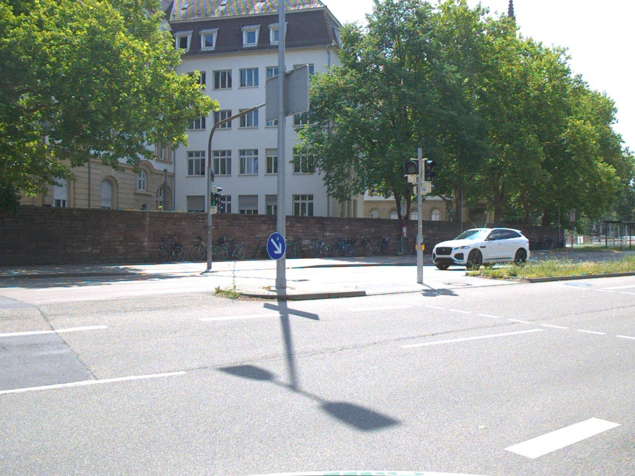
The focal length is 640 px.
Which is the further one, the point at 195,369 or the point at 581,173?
the point at 581,173

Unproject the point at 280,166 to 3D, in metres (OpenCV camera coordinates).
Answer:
(-2.92, -5.41, 50.86)

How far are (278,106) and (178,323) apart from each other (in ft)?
21.1

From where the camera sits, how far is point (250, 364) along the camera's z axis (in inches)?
289

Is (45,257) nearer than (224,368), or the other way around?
(224,368)

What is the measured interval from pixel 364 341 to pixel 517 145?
36.6 metres

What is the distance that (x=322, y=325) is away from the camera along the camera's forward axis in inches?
396

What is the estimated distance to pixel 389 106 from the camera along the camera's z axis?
38.5 m

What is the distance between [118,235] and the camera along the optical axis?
28915 millimetres

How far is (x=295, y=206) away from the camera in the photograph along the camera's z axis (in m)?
54.3

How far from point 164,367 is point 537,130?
1816 inches

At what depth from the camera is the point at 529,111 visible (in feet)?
159

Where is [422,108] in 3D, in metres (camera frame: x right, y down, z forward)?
(6.27, -7.45, 38.25)

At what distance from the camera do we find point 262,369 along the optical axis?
7.00 m

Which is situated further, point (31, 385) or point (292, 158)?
point (292, 158)

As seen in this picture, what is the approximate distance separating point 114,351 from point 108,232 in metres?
21.9

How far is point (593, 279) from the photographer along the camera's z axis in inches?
750

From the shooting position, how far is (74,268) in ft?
85.5

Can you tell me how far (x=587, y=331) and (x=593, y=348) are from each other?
1500 millimetres

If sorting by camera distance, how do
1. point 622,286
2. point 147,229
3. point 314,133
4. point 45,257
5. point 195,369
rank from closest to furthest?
point 195,369 → point 622,286 → point 45,257 → point 147,229 → point 314,133

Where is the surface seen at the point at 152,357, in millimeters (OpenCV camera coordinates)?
(-1899, 1320, 7484)

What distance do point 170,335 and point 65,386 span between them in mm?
2781

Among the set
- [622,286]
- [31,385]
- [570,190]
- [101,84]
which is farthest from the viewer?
[570,190]
